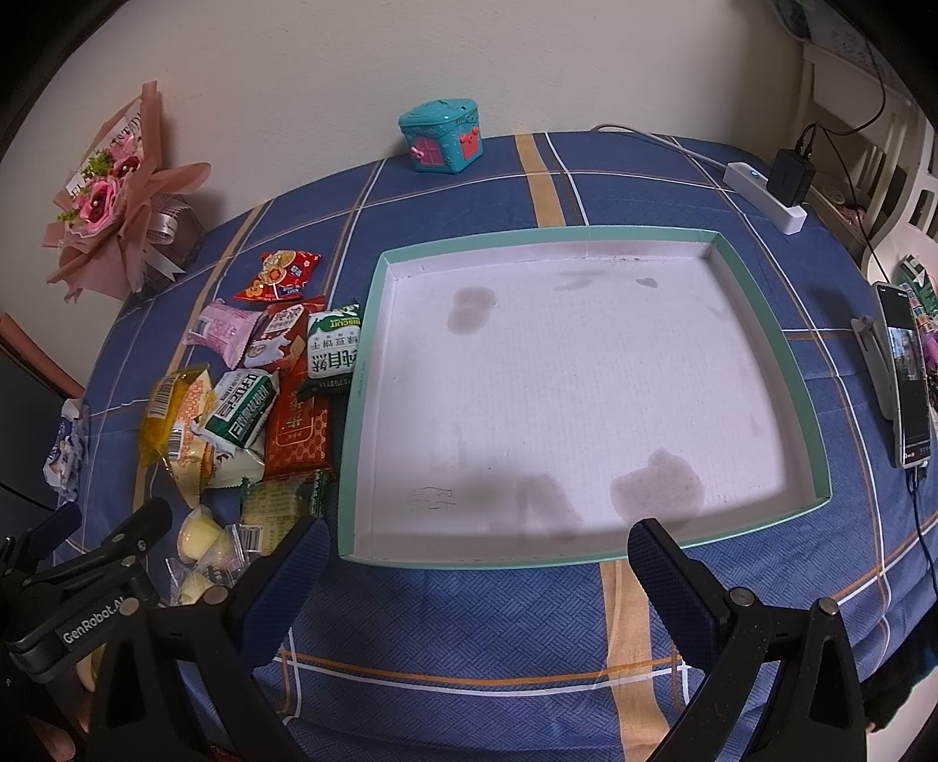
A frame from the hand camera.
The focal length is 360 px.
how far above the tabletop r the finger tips 6.7 cm.
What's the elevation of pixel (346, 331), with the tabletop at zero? 2.2 cm.
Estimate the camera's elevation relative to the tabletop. 19.8 cm.
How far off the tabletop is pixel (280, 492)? 1.9 cm.
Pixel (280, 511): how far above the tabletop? 1.9 cm.
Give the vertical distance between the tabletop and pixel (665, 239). 1.7 cm.
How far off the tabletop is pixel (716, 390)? 0.0 cm.
